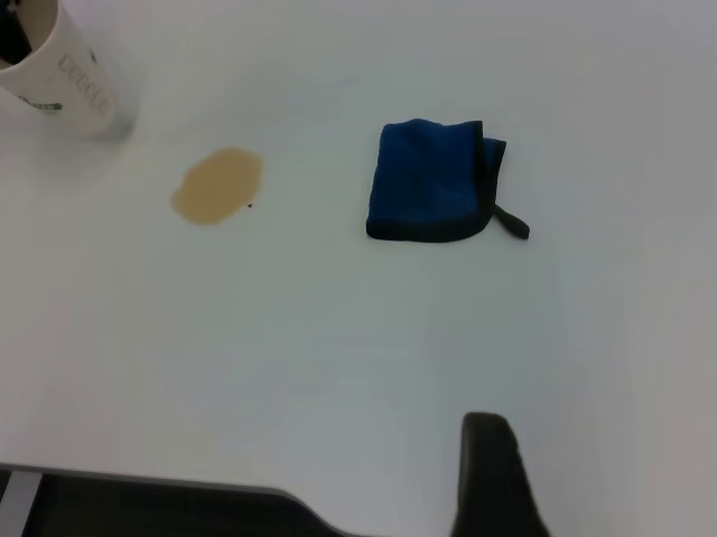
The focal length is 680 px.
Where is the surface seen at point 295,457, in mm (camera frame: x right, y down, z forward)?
(-40, 129, 480)

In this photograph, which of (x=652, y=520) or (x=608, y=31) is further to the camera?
(x=608, y=31)

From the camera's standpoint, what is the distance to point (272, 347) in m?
0.528

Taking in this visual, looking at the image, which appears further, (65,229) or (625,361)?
(65,229)

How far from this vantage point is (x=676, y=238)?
55.8 cm

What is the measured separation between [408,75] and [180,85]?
231 mm

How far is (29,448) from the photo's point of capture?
1.628ft

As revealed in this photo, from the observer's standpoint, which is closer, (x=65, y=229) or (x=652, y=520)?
(x=652, y=520)

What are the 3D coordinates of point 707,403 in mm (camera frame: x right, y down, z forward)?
(249, 91, 482)

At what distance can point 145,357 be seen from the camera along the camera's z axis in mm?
531

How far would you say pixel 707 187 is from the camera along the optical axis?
58.5cm

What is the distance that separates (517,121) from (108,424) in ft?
1.445

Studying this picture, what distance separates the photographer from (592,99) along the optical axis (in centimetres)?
65.0

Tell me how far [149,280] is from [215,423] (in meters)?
0.144

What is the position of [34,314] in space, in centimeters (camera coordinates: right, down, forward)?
(-25.8, 3.3, 55.8)

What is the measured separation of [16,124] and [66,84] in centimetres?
16.1

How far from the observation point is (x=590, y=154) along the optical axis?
612 mm

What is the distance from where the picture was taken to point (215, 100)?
683 mm

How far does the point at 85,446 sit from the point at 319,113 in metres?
0.365

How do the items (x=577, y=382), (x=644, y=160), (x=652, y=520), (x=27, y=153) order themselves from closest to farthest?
1. (x=652, y=520)
2. (x=577, y=382)
3. (x=644, y=160)
4. (x=27, y=153)

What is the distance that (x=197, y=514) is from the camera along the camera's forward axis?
0.463 metres

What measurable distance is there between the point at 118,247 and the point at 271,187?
14.3cm

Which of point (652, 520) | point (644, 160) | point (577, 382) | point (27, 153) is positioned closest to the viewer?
point (652, 520)
